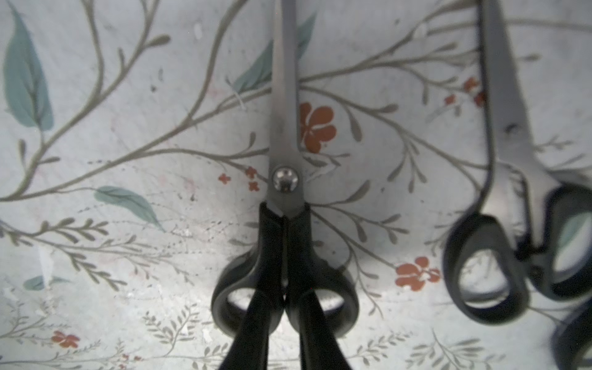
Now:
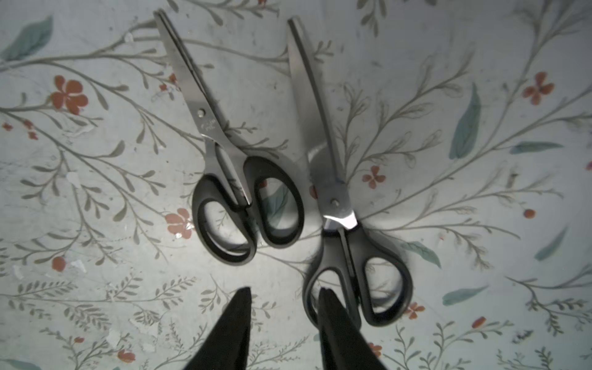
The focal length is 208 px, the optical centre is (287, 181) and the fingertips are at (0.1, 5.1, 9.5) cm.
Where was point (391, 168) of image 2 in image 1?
out of view
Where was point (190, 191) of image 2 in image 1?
[440, 236]
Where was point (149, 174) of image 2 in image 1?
[391, 220]
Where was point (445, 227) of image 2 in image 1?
out of view
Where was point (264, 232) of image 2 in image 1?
[548, 283]
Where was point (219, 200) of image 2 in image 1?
[498, 248]
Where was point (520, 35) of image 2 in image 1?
out of view
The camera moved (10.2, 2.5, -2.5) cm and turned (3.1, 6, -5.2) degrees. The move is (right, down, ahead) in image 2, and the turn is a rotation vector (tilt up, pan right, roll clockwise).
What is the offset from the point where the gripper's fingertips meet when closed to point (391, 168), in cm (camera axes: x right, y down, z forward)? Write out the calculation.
Match in image 1: out of view, so can't triangulate
Estimated depth ≈ 11.3 cm
Right of the camera = (x − centre x) × depth ÷ focal length = (391 − 287) × 11.3 ÷ 208 = 5.7 cm
Down from the camera = (y − centre y) × depth ÷ focal length = (168 − 181) × 11.3 ÷ 208 = -0.7 cm
From the fingertips = (right, down, depth) − fingertips = (5.7, -0.7, 11.3) − (0.1, 5.1, 9.5) = (5.6, -5.8, 1.8) cm
Between the fingers? no
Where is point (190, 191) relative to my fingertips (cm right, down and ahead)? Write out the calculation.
Match in image 1: (440, 236)
Lens distortion: small
With the camera's turn undone = (440, 236) rotated by (-3.1, -6, 5.2) degrees = (405, 256)
Parallax in x = 405 − 190 = 215 px
Pixels from centre = 405 − 287 = 118 px
Depth = (focal length × move right − pixels from centre × move ahead) ÷ parallax = (208 × 10.2 − 118 × (-2.5)) ÷ 215 = (2121.6 − (-295)) ÷ 215 = 2416.6 ÷ 215 = 11.2 cm
Right of the camera = (x − centre x) × depth ÷ focal length = (190 − 287) × 11.2 ÷ 208 = -5.2 cm
Down from the camera = (y − centre y) × depth ÷ focal length = (191 − 181) × 11.2 ÷ 208 = 0.5 cm
From the fingertips = (right, down, depth) − fingertips = (-5.2, 0.5, 11.2) − (0.1, 5.1, 9.5) = (-5.3, -4.6, 1.7) cm
Between the fingers? no
